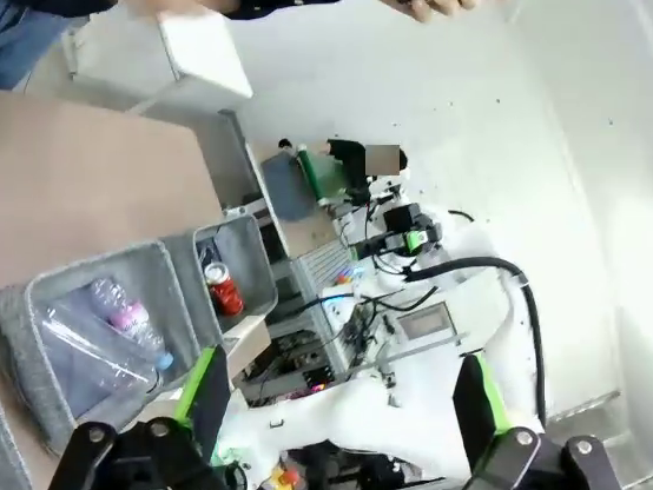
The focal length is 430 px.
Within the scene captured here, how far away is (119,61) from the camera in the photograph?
189.9cm

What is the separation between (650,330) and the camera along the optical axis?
2.424m

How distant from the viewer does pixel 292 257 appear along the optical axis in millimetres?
1951

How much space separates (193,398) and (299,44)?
3.150 meters

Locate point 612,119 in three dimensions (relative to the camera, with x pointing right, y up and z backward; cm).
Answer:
(169.7, 75.3, -206.6)

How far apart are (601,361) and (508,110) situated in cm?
221.2

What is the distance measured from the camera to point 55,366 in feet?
1.485

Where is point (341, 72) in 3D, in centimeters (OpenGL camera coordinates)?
(11.0, 124.3, -291.2)

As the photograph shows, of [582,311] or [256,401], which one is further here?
[582,311]

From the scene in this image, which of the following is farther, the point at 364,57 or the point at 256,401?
the point at 364,57

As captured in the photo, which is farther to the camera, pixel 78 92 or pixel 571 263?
pixel 571 263

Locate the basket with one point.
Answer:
[248,242]

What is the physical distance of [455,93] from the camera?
278.6 centimetres

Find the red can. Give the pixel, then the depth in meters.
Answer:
[223, 291], 0.828 meters

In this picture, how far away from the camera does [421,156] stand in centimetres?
296.8

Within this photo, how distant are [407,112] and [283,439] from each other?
2544 mm

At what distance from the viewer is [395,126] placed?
9.714 feet

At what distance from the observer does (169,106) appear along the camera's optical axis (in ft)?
8.634

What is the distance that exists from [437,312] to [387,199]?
6.330 ft
